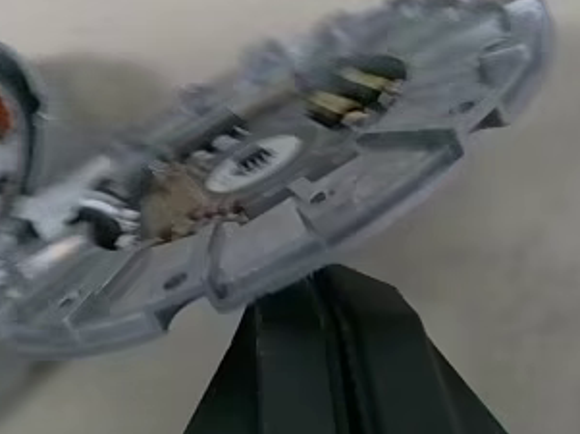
Which is farther from the spot the photo was taken from, the point at (357,224) or the point at pixel (280,178)?
the point at pixel (280,178)
Please tell me the depth of the point at (490,112) as seen from the camera. Give it in m.
0.093 m
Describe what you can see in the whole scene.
A grey, curved mechanical part with molded recesses stretches diagonally across the view, blurred as if by motion. It has a pale oval piece with dark prongs near its middle and a dark and yellowish striped area towards the upper right. Black gripper fingers reach up from the bottom edge, and the background is a plain beige surface.
So how far away from us is the point at (33,309) in this picture in m?
0.110 m
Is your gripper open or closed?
It looks closed, with its black fingers together at the edge of the grey part.
